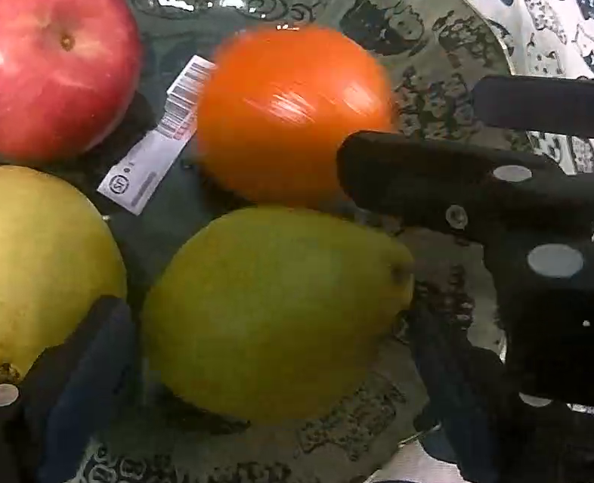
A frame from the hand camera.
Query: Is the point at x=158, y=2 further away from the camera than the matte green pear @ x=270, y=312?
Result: yes
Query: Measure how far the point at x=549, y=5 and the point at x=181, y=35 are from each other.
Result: 22.6 cm
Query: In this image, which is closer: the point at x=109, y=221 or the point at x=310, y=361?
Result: the point at x=310, y=361
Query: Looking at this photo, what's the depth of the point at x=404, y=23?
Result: 18.8 cm
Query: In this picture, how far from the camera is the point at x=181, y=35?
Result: 19.0 cm
